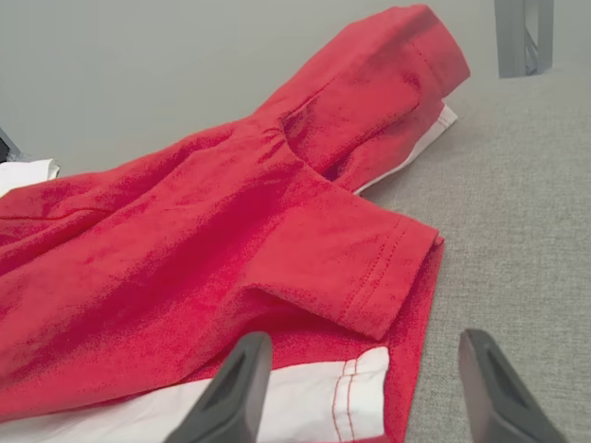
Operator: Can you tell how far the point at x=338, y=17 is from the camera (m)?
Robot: 0.639 m
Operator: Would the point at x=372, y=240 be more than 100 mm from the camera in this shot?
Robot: Yes
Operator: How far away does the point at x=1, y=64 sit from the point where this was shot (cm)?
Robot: 91.0 cm
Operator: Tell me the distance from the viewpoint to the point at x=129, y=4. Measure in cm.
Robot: 73.9 cm
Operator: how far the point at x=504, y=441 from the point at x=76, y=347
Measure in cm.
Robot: 18.0 cm
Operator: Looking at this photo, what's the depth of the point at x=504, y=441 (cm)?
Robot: 7.5 cm
